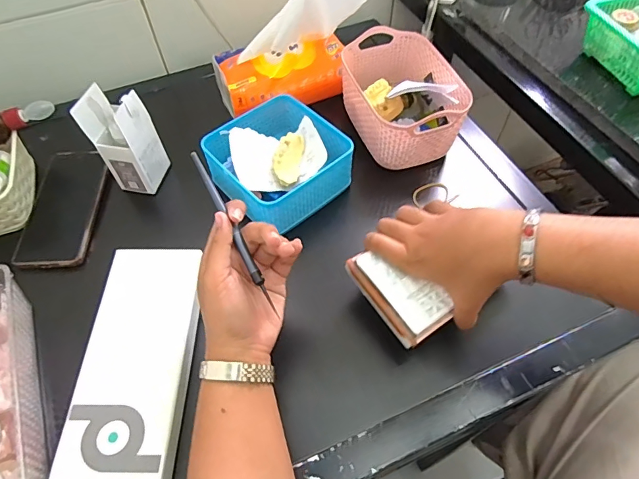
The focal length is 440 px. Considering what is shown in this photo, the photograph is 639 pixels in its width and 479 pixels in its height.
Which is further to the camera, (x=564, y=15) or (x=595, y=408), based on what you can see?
(x=564, y=15)

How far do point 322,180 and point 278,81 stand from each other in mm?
172

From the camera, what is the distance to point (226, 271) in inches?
13.30

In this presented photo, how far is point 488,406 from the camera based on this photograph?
38.7 centimetres

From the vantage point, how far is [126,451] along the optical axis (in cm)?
35.0

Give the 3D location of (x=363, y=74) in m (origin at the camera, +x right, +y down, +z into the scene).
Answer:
(0.058, -0.219, 0.577)

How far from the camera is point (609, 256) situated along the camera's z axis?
286 mm

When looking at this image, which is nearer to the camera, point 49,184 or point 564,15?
point 49,184

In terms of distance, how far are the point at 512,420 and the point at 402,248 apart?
41.8cm

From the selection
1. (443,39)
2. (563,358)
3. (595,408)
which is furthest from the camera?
(443,39)

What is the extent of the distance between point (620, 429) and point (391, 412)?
0.899 ft

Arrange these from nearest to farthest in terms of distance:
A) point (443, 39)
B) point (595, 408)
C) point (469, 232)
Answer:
point (469, 232) → point (595, 408) → point (443, 39)

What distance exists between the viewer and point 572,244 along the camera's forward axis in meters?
0.296

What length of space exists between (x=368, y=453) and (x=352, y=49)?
463mm

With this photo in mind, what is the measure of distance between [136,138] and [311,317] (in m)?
0.279

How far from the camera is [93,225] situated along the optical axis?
0.500m

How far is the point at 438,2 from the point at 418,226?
1.388 feet

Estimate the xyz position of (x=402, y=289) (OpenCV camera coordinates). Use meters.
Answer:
(0.074, 0.044, 0.388)

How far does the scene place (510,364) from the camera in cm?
40.2

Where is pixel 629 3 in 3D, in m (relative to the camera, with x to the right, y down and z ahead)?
(0.359, -0.273, 0.509)

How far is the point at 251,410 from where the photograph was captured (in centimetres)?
32.8

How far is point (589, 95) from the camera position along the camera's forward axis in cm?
55.6

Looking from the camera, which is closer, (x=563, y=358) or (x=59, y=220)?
(x=563, y=358)
